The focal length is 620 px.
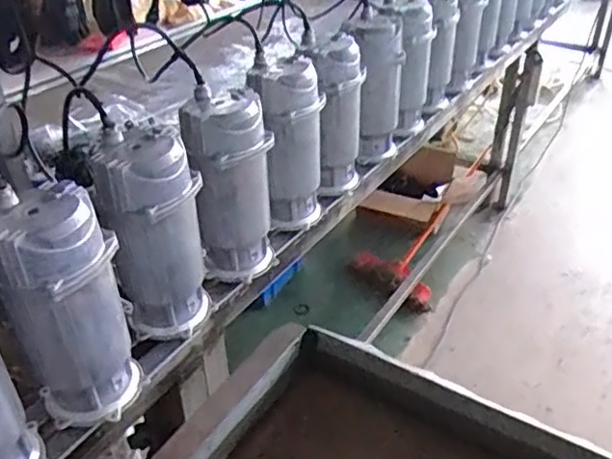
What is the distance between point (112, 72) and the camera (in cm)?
178.0

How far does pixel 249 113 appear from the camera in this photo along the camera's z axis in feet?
2.99

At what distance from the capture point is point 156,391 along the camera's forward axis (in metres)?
0.89

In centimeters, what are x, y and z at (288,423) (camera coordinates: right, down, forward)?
(-2.6, 29.3, 92.8)

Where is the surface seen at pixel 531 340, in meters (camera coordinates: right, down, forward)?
(0.753, 0.371, 2.048)

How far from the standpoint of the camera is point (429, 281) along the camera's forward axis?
224.3 cm

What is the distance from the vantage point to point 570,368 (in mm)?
1952

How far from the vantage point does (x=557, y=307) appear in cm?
215.8

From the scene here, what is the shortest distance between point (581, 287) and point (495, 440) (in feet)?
4.94

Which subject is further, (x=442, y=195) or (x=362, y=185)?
(x=442, y=195)

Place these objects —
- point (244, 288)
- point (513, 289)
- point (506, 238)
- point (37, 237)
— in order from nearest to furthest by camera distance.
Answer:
point (37, 237) < point (244, 288) < point (513, 289) < point (506, 238)

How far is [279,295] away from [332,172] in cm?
107.7

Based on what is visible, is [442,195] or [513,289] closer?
[513,289]

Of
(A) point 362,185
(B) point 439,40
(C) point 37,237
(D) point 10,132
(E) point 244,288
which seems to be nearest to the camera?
(C) point 37,237

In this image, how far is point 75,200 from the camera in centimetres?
70.4

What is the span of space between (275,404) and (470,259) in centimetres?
164.4

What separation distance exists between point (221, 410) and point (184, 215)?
10.50 inches

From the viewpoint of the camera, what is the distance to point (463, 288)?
89.49 inches

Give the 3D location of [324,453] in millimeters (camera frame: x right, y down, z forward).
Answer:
(28, 337, 924)

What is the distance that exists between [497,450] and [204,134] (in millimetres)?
648

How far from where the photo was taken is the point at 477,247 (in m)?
2.47

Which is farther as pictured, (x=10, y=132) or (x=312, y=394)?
(x=312, y=394)

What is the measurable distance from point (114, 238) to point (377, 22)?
0.79m
